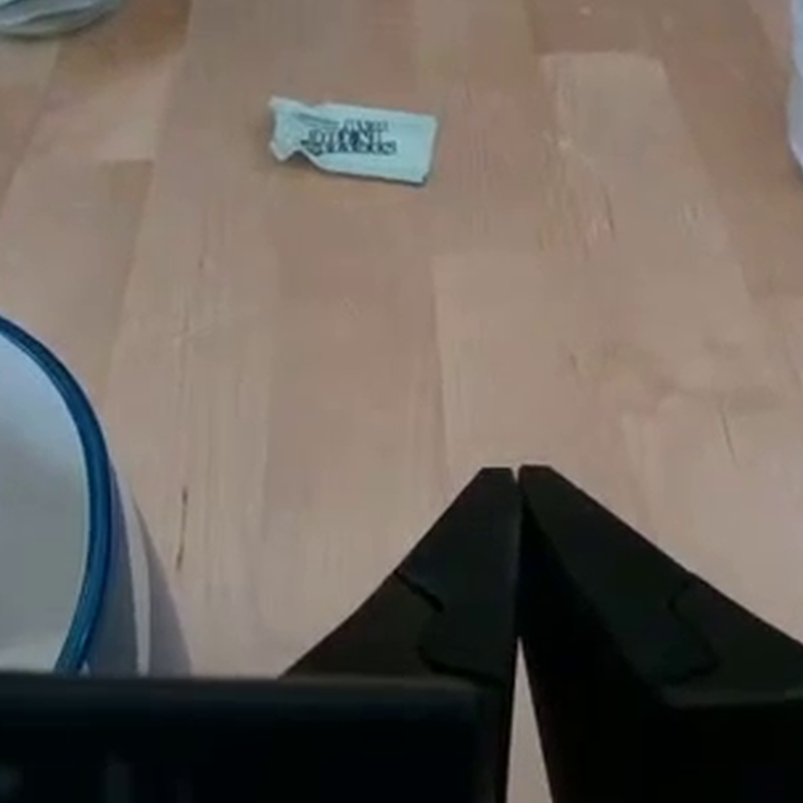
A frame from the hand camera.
Input: how long is the thing, the green packet at (x=360, y=141)
Round it. Reply in plain English.
Output: About 2 inches.
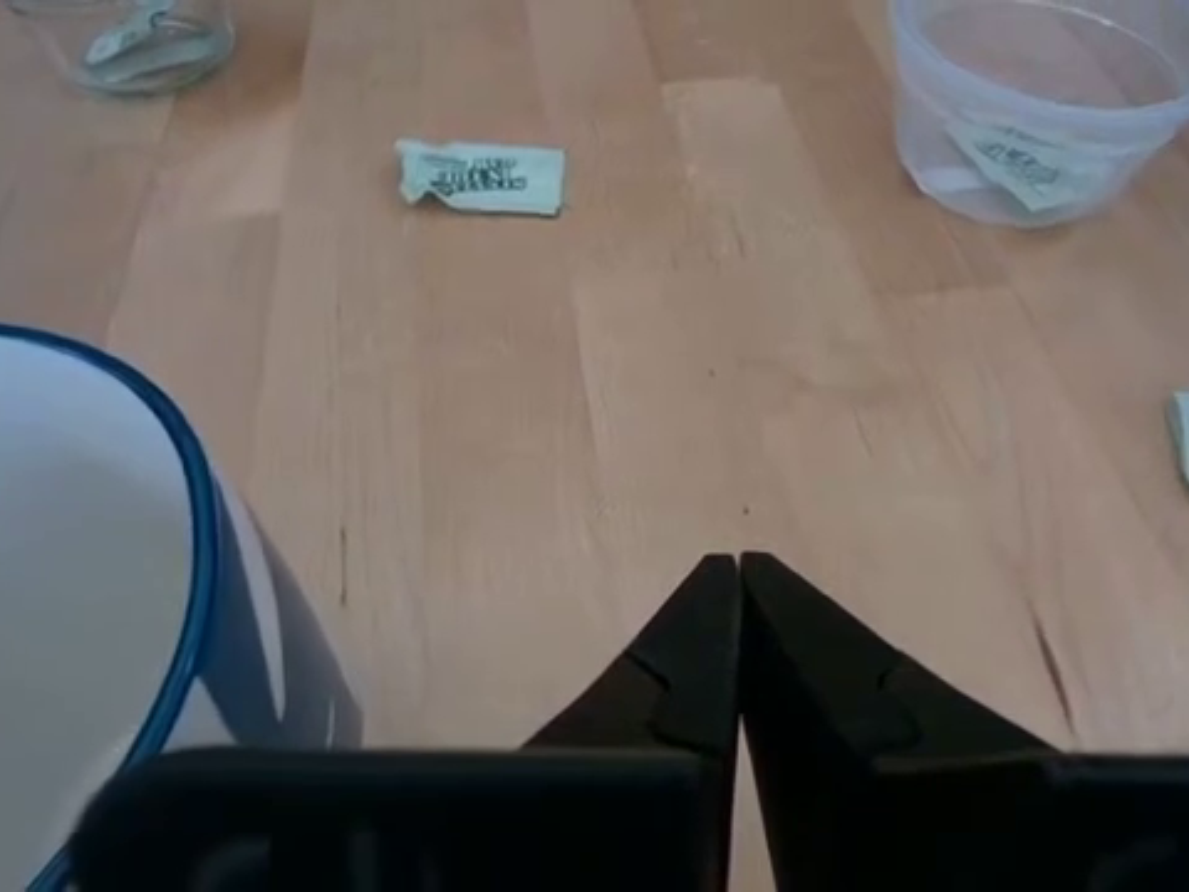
Input: how long is the thing, the green-and-white Stevia sachet at (x=486, y=177)
Round it. Reply in plain English.
Output: About 2 inches.
